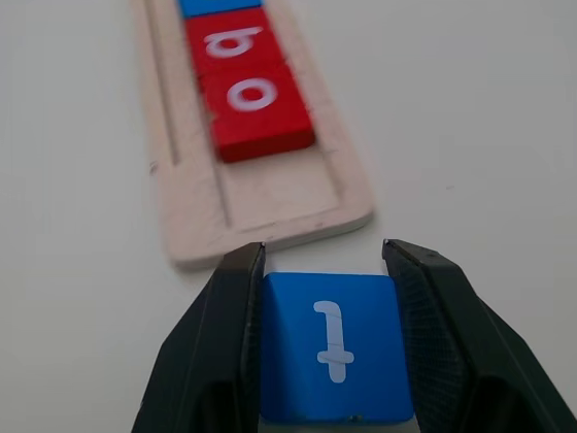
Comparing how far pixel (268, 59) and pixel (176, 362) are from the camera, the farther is pixel (268, 59).
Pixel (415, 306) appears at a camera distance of 8.0 centimetres.
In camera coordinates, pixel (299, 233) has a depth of 11.5 centimetres.
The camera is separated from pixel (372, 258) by 11.7 centimetres.
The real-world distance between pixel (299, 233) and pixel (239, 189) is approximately 2.3 centimetres.
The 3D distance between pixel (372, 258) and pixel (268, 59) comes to 7.4 centimetres.
